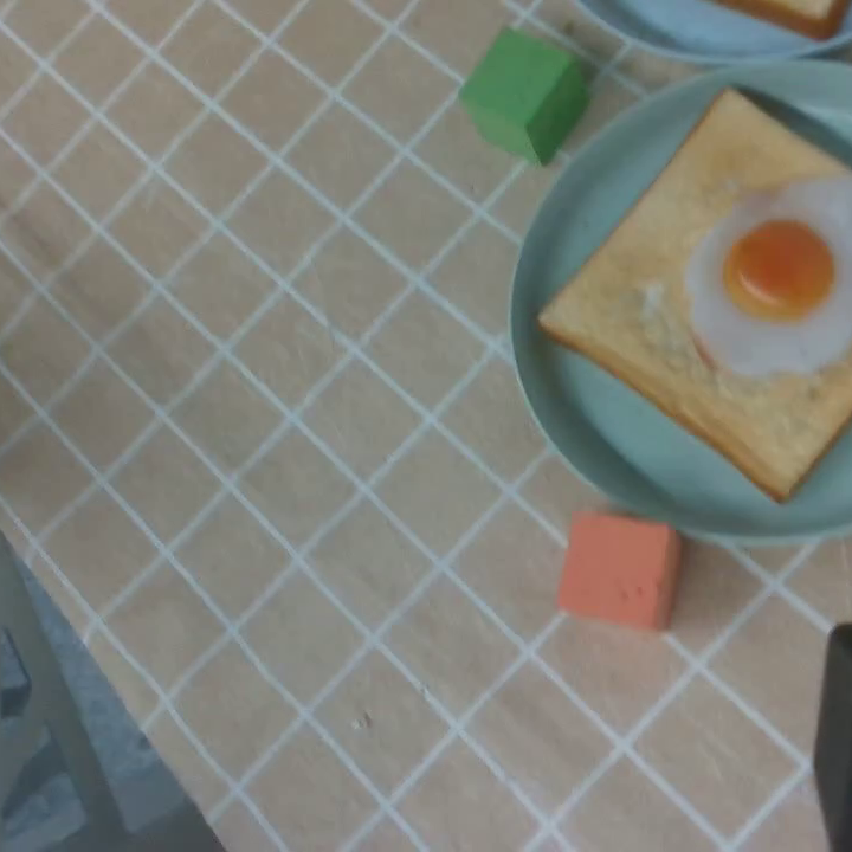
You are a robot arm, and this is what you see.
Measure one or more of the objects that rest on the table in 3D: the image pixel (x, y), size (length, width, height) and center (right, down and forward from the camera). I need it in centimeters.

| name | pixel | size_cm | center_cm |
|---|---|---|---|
| green block | [524, 97] | [4.1, 3.9, 3.4] | [4.2, -12.9, 44.2] |

